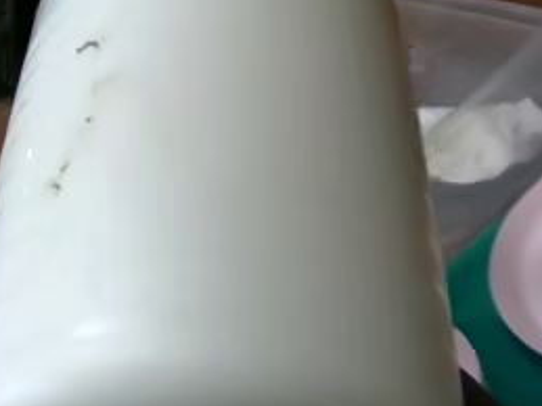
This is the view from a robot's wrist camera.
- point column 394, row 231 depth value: 8.0 centimetres.
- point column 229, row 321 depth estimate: 6.5 centimetres.
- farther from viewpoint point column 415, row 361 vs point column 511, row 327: Point column 511, row 327.
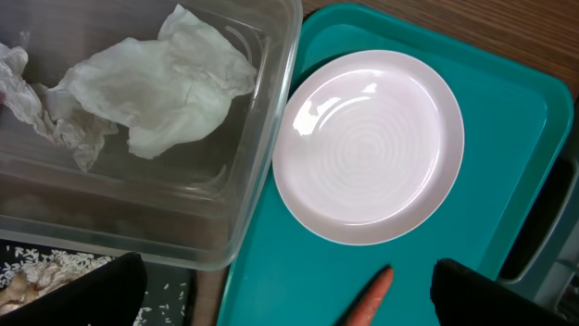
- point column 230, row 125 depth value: 27.5 centimetres.
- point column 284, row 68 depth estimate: 17.4 centimetres.
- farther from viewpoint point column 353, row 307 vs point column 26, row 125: Point column 353, row 307.
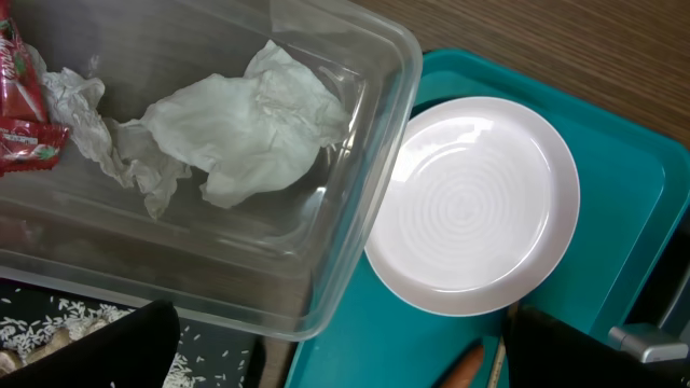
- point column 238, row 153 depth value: 24.6 centimetres.
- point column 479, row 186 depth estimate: 30.5 centimetres.
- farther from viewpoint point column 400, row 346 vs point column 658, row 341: Point column 400, row 346.
